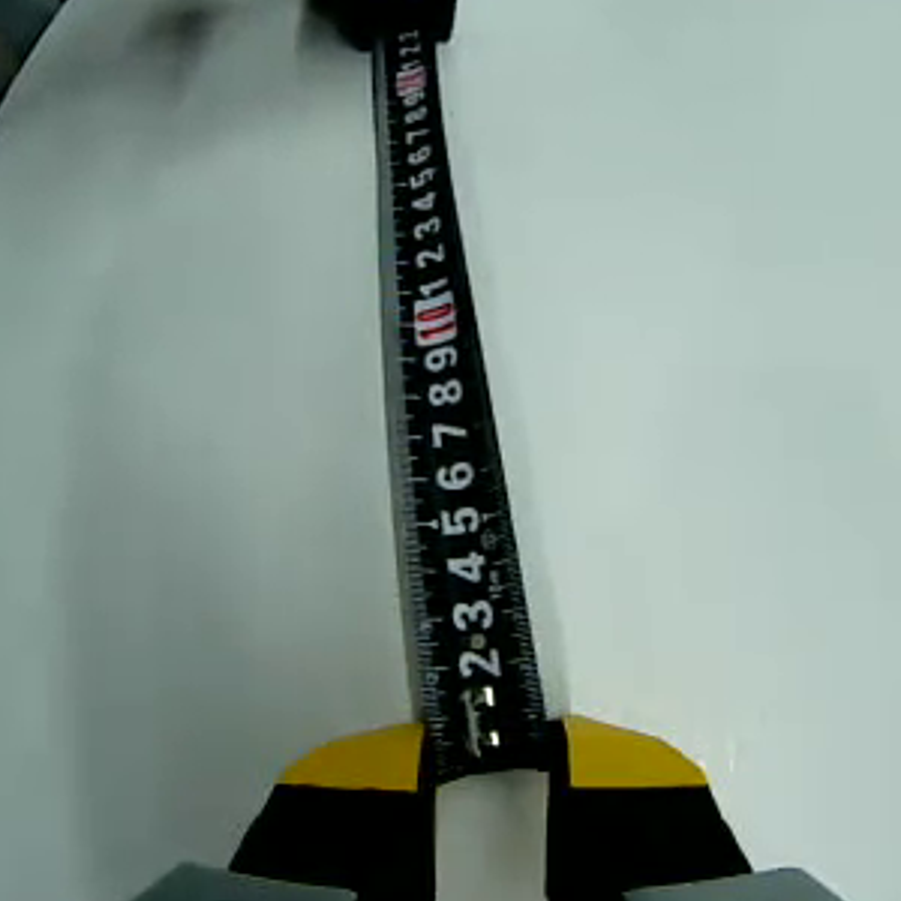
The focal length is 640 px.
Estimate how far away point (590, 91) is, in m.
0.19
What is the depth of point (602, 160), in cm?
17.9
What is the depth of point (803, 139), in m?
0.18
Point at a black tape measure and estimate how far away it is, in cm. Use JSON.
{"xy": [479, 692], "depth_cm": 10.9}
